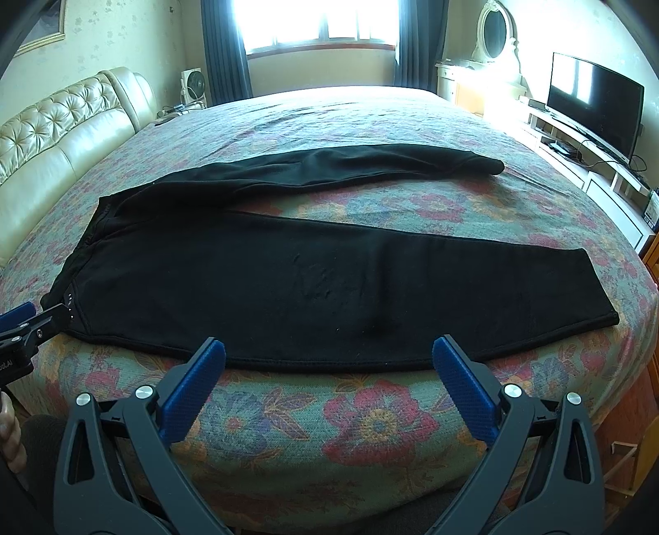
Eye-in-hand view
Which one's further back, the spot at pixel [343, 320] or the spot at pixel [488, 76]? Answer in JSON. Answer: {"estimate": "spot at pixel [488, 76]"}
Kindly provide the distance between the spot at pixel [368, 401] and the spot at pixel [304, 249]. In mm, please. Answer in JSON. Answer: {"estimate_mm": 161}
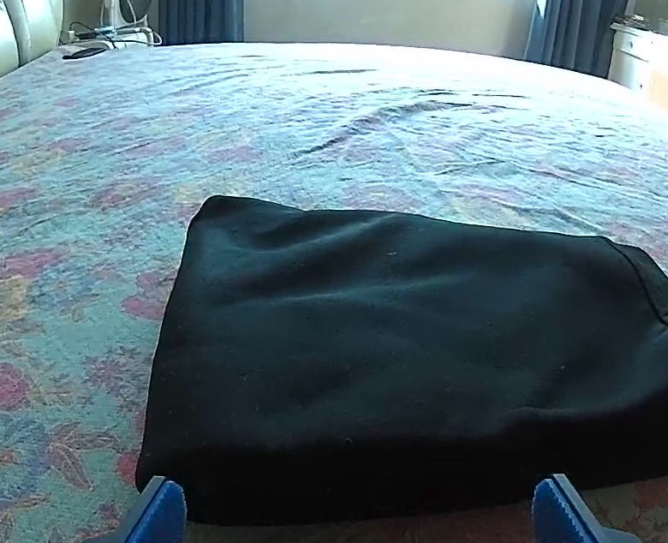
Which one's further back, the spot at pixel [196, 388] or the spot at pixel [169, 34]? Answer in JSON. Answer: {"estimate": "spot at pixel [169, 34]"}
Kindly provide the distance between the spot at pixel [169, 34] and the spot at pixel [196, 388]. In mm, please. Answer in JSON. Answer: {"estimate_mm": 2856}
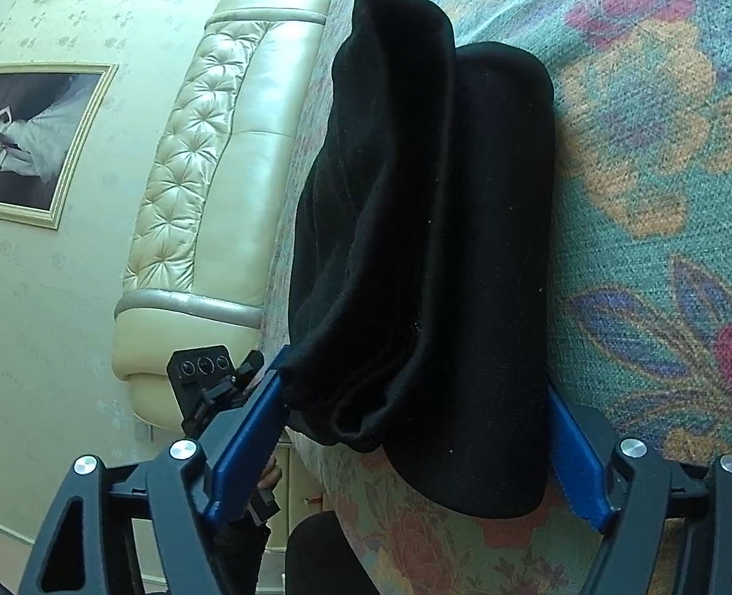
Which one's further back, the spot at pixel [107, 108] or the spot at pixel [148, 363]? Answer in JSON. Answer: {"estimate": "spot at pixel [107, 108]"}
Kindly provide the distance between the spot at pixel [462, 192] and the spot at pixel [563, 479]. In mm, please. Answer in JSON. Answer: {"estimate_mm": 89}
